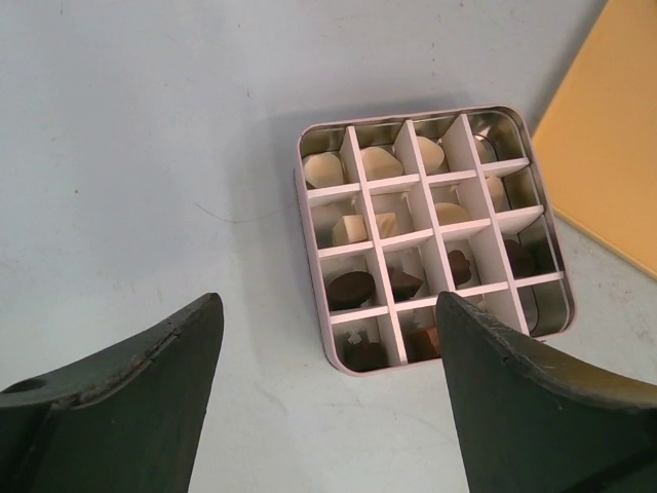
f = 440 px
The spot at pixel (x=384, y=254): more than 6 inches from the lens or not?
yes

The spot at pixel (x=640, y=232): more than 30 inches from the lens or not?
no

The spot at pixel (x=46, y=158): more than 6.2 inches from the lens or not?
yes

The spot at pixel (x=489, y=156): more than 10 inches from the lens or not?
yes

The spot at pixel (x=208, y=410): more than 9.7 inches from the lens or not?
yes

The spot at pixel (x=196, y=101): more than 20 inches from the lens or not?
no

